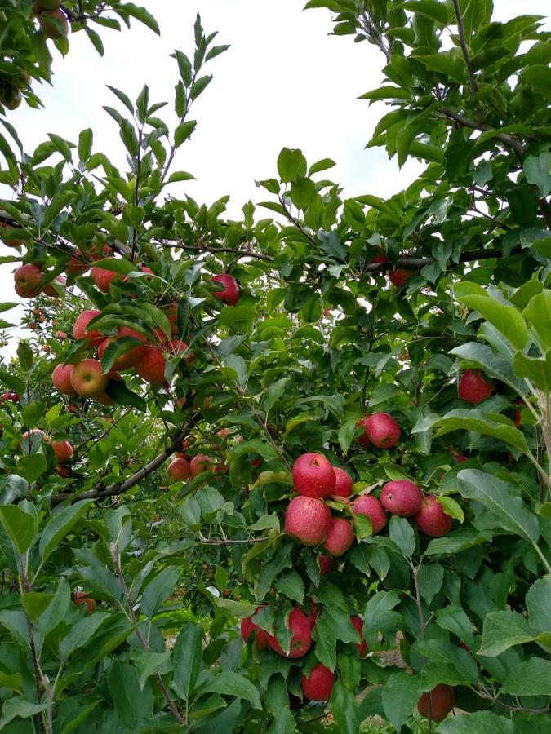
1. Verify: the red apple at (307, 519) has smaller depth from the camera than the spot at (53, 229).
yes
2. Looking at this photo, is the green leaf at (473, 425) farther from the camera than the spot at (526, 108)?
no
3. How far apart, point to point, are the spot at (209, 235) and the green leaf at (473, 425)? Answer in centimeters. Roughly is fine. Digits only.
80
4. What depth would a depth sensor at the camera report for the thick stem at (139, 633)? Answer in centimeters. Roughly is fine. Digits only.
77
